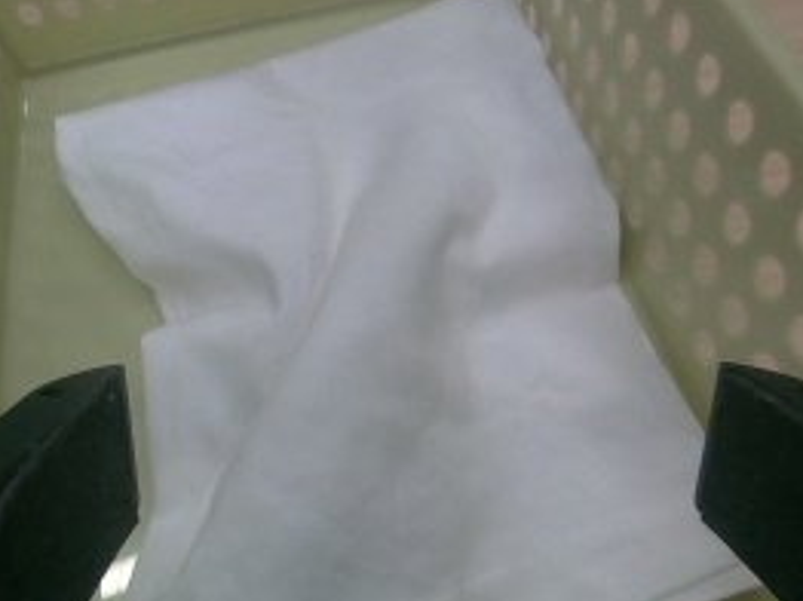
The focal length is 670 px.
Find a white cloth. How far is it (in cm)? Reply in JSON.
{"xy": [390, 400], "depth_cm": 15.2}
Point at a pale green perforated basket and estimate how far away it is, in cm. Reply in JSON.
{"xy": [758, 182], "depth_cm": 13.9}
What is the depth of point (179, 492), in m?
0.165
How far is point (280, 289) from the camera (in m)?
0.172
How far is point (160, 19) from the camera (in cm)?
26.5
